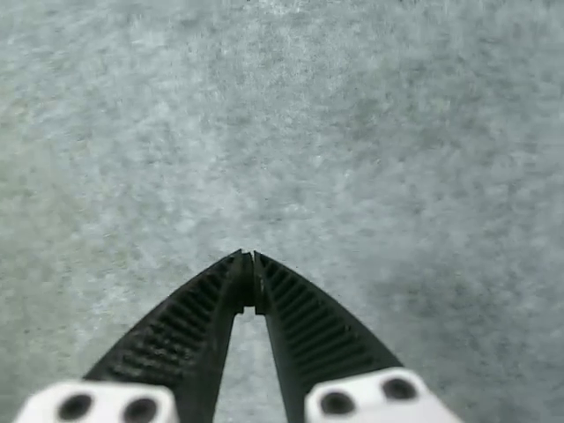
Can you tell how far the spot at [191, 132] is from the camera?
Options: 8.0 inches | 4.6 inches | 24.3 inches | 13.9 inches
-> 8.0 inches
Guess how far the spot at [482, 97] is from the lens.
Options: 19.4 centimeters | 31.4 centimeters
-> 19.4 centimeters
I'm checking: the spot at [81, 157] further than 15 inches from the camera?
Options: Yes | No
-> No
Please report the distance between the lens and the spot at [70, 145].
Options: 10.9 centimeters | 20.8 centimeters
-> 20.8 centimeters
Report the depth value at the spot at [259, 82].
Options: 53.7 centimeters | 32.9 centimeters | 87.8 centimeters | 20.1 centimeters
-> 20.1 centimeters
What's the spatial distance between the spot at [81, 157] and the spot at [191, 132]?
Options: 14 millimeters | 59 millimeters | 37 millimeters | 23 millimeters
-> 59 millimeters
